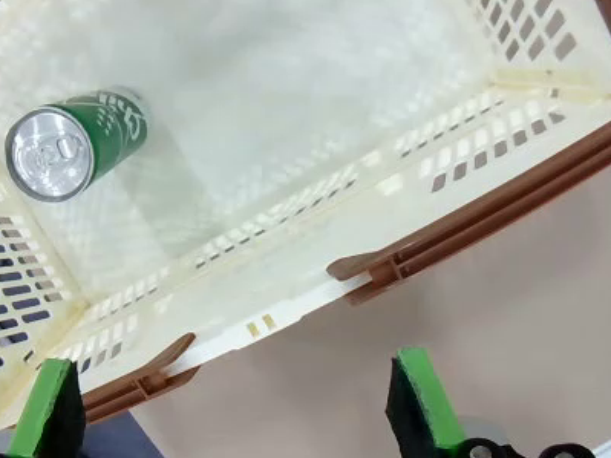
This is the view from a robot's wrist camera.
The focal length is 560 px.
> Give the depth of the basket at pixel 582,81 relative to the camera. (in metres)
0.235 metres.
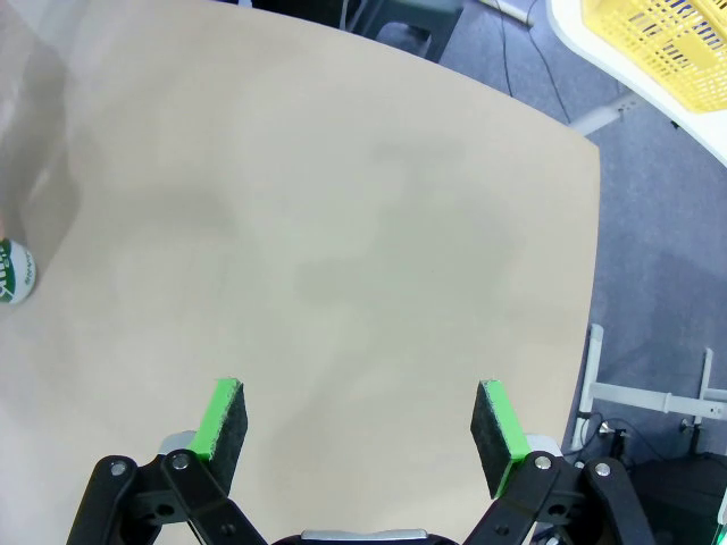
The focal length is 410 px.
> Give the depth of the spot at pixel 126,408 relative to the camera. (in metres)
0.282 metres.
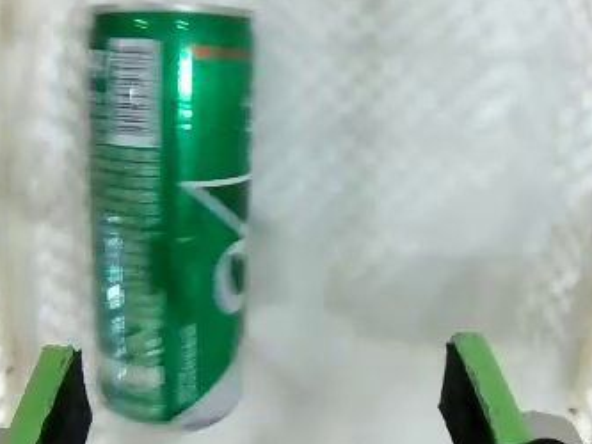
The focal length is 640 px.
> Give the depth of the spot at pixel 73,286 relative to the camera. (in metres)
0.237 metres.
